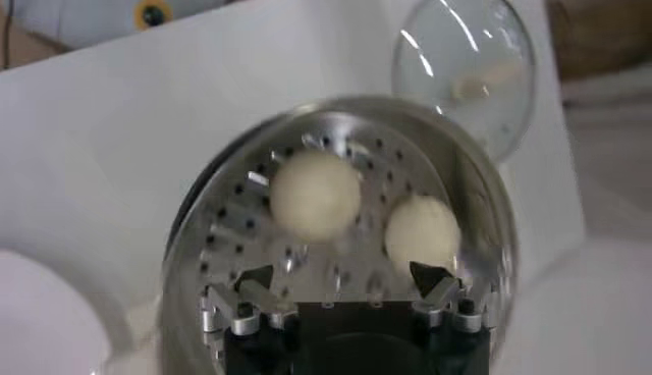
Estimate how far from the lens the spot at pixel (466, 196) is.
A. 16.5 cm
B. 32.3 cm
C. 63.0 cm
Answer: B.
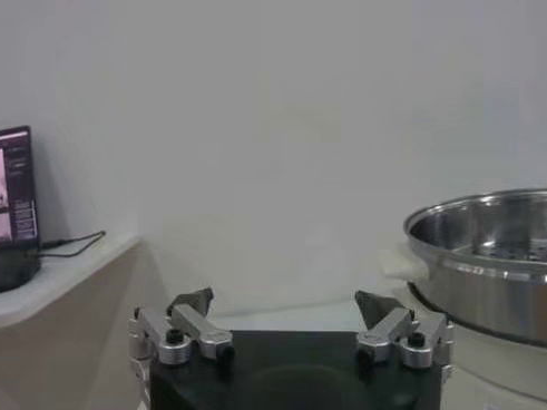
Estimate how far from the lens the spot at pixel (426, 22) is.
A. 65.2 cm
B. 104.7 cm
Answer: A.
